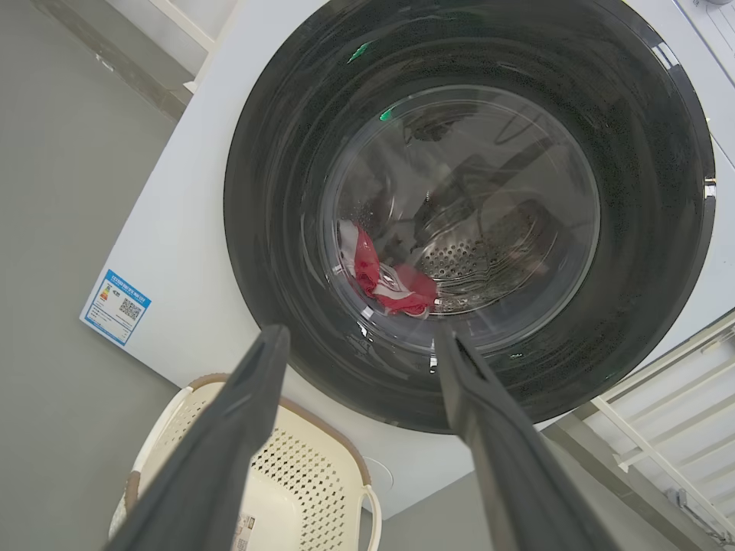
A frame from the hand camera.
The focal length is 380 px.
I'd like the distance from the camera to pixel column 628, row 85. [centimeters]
27.3 cm.
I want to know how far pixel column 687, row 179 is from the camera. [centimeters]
29.4 cm.
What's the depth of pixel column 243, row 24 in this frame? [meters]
0.289 m.
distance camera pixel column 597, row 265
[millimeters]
354 mm.
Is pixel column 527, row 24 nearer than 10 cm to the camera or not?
No.
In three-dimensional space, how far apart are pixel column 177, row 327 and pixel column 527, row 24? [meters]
0.469 m.
